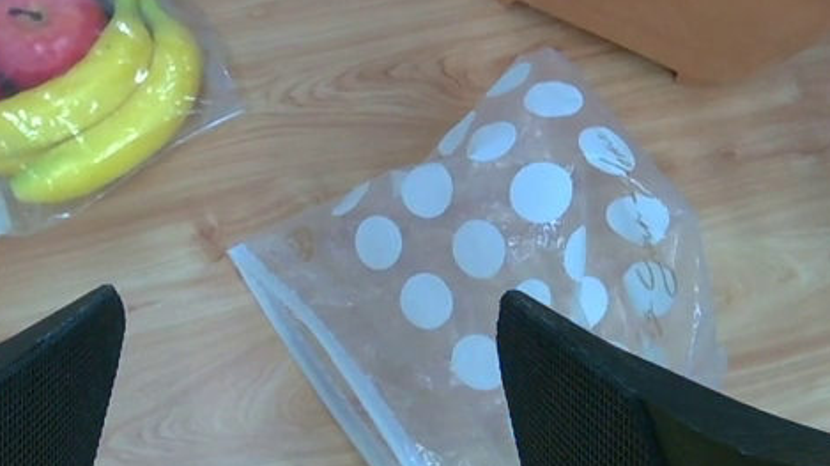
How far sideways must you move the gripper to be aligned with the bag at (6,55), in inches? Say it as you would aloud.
eight inches to the left
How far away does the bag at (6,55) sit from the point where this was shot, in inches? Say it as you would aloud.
seventeen inches
